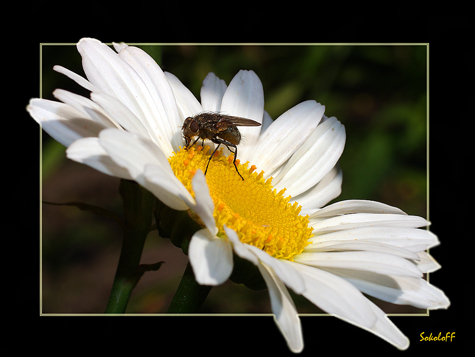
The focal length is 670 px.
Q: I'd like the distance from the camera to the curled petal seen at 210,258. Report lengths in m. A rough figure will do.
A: 0.05
